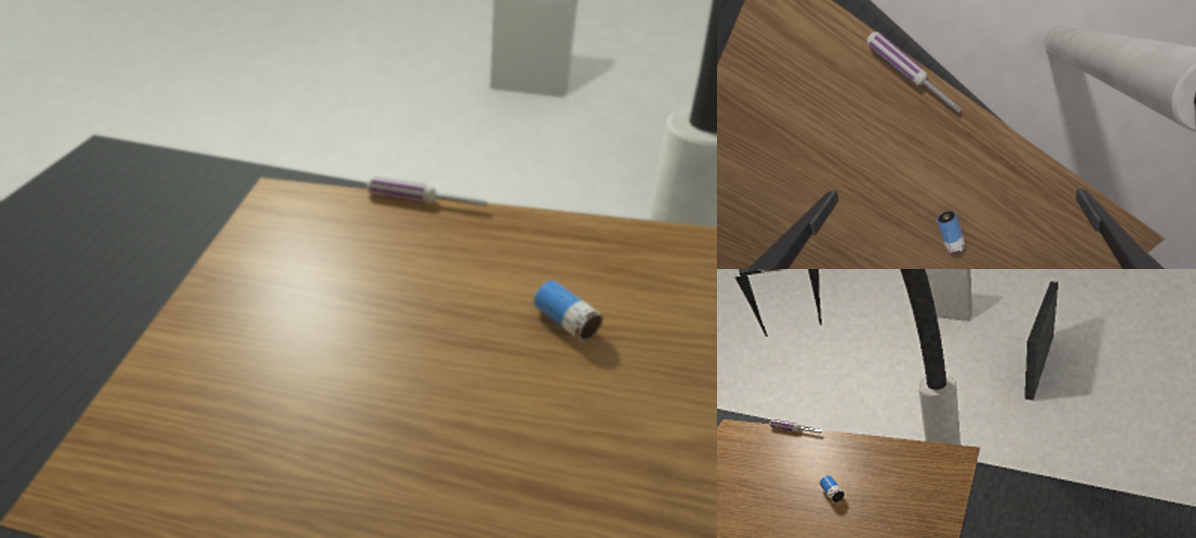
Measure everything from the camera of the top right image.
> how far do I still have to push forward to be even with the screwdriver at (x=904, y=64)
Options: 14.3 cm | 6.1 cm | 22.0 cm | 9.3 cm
22.0 cm
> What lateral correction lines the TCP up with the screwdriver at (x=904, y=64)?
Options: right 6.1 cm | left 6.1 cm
left 6.1 cm
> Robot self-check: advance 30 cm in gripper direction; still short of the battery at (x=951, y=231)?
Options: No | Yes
No
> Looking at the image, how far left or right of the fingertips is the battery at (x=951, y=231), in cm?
Left 1.7 cm
